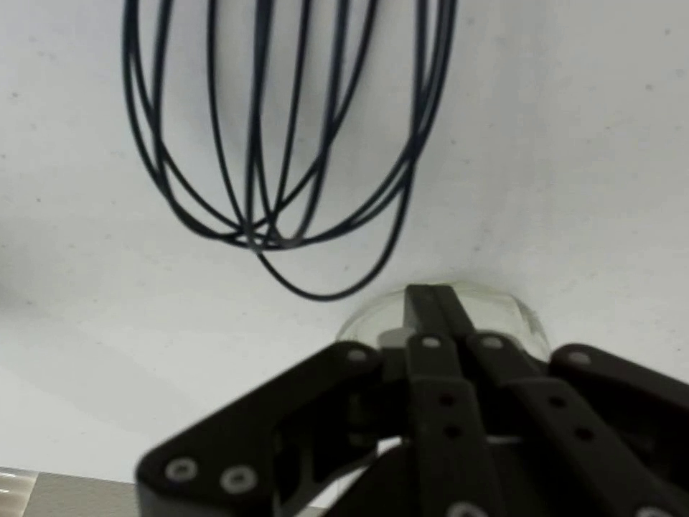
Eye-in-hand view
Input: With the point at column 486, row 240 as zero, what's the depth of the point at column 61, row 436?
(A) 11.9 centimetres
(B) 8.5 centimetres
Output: A
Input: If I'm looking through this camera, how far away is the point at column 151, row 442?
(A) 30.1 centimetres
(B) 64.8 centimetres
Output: A
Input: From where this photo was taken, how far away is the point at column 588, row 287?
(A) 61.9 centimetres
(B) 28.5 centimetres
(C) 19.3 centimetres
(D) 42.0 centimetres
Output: C
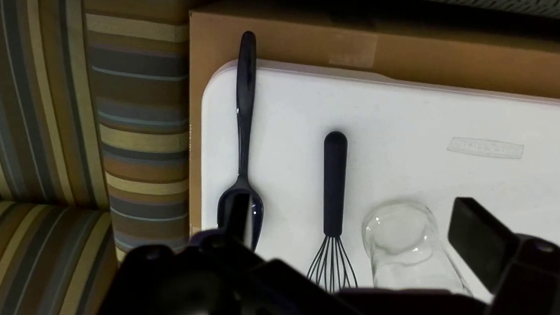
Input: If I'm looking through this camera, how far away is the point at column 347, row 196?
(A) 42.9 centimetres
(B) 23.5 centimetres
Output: A
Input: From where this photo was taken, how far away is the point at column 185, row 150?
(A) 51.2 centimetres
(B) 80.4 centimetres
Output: A
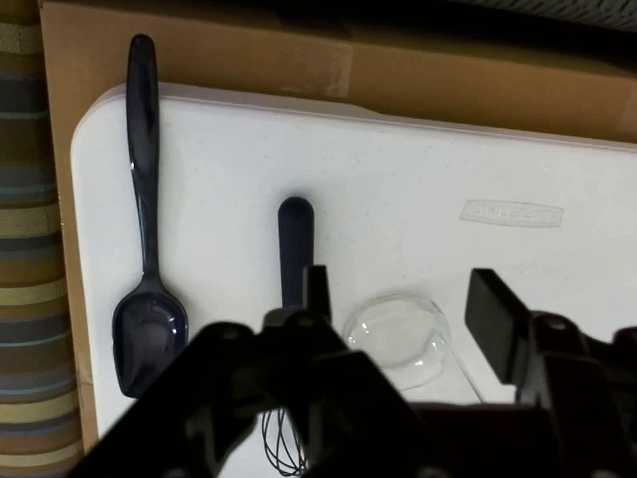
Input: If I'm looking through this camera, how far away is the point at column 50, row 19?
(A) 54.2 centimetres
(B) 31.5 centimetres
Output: B
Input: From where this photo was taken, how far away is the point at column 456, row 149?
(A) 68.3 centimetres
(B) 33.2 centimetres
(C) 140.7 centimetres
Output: B
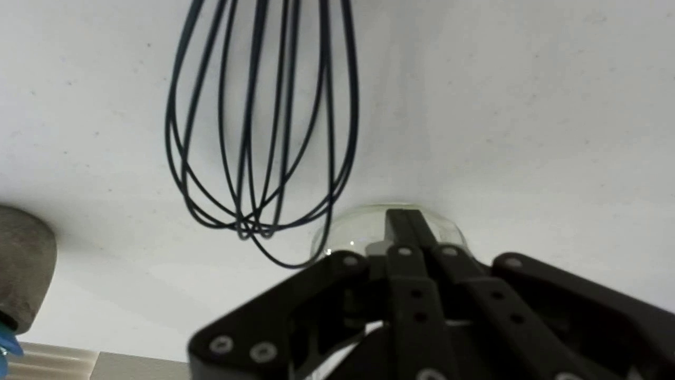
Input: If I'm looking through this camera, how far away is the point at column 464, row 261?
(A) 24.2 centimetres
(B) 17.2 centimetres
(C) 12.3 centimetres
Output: C
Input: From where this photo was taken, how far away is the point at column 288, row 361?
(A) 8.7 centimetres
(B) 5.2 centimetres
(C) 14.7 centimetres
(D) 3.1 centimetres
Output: A
